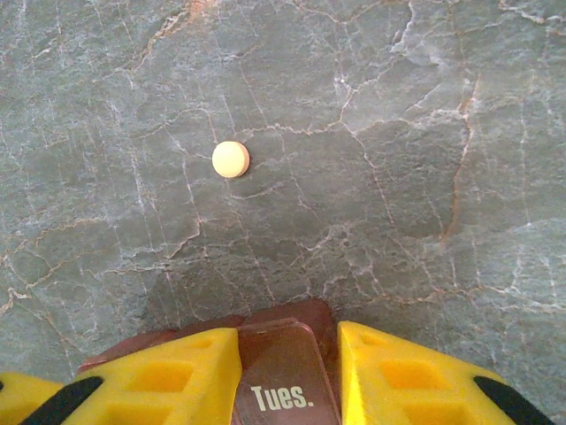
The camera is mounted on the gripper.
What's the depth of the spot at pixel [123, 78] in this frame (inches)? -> 4.8
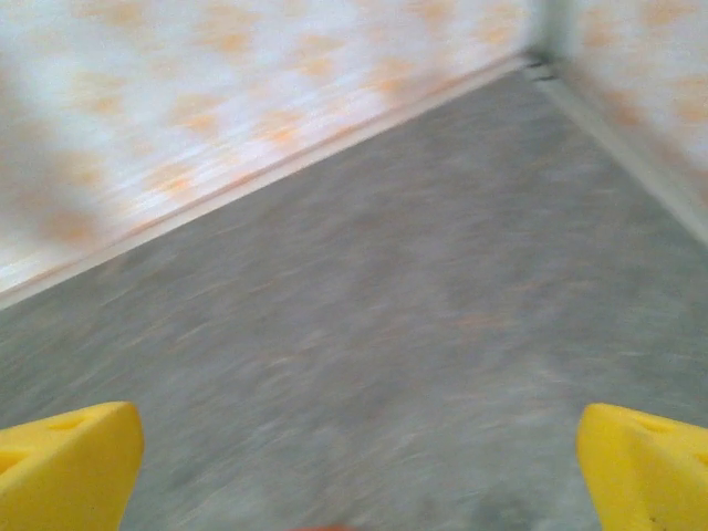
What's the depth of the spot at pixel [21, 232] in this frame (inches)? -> 20.0
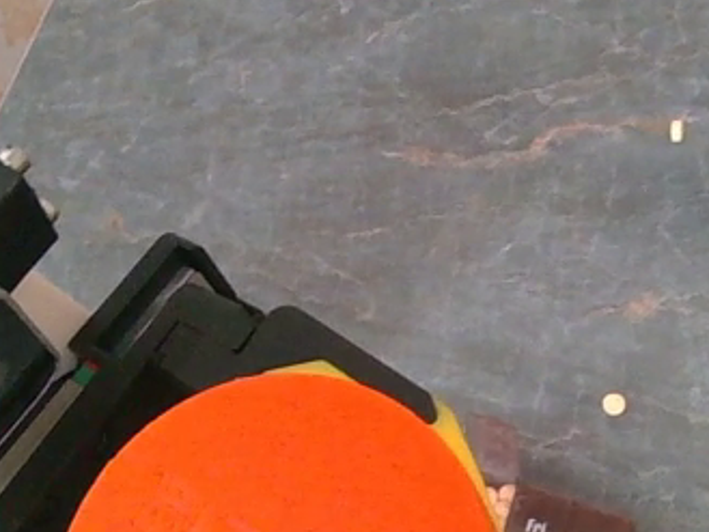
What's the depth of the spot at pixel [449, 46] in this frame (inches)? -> 20.9
